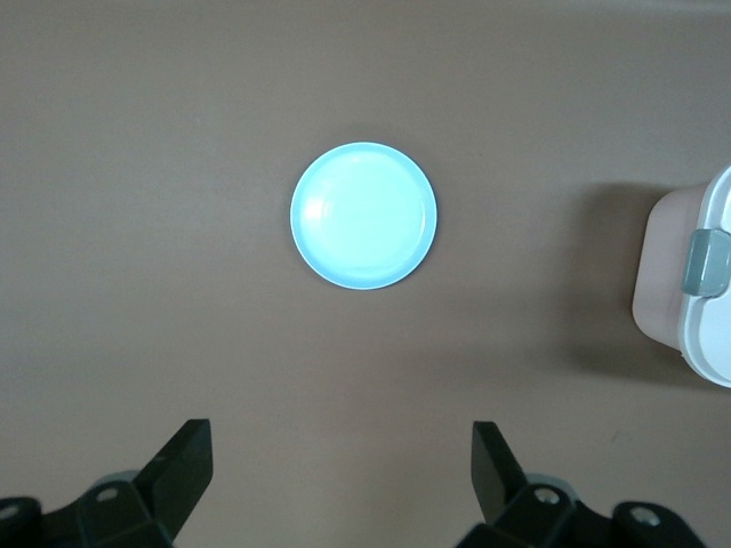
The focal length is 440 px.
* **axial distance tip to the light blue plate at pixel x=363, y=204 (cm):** 42
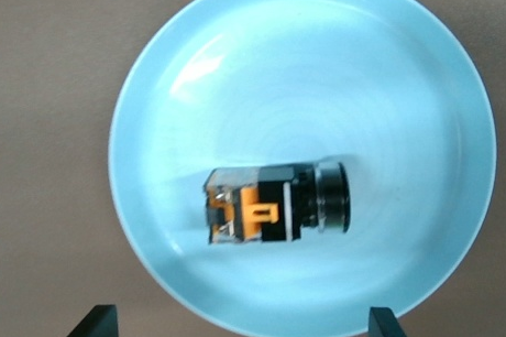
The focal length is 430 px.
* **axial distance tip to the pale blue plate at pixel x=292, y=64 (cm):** 5
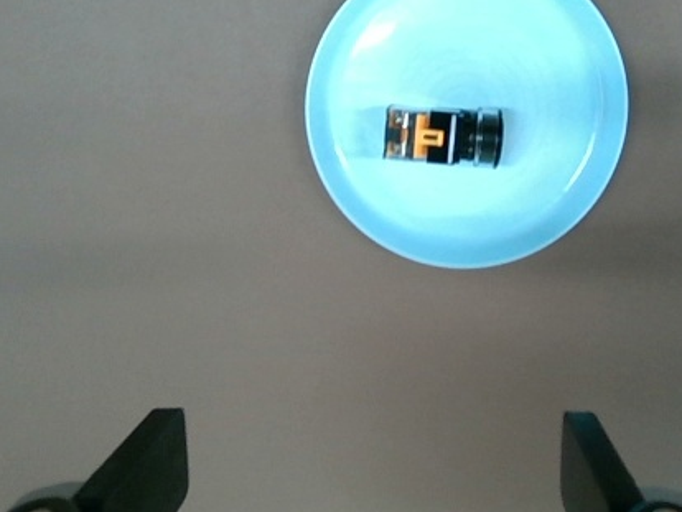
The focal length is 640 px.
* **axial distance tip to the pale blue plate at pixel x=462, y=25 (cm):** 22
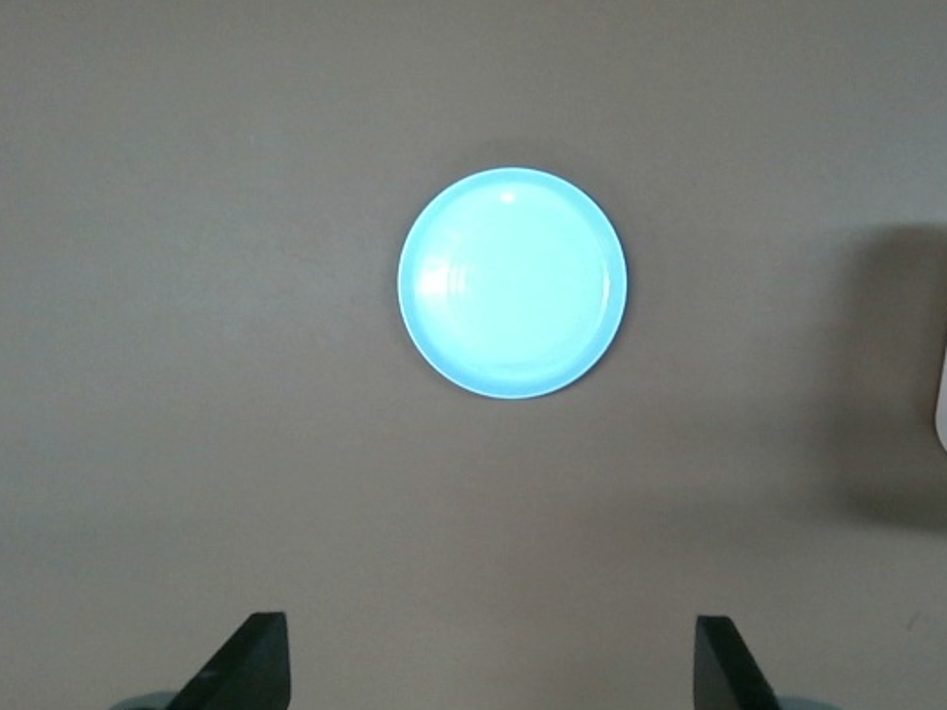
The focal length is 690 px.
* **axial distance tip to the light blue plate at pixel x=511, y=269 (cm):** 42
